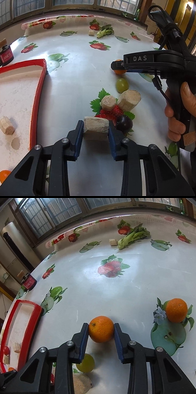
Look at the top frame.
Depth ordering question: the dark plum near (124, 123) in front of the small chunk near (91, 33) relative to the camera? yep
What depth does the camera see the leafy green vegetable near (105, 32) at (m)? That's 0.359 m.
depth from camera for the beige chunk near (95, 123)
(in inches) 4.2 in from the camera.
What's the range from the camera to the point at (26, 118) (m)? 0.117 m, roughly.
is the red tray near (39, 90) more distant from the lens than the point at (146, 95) nope
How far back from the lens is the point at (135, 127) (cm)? Somewhere near 14.6 cm.
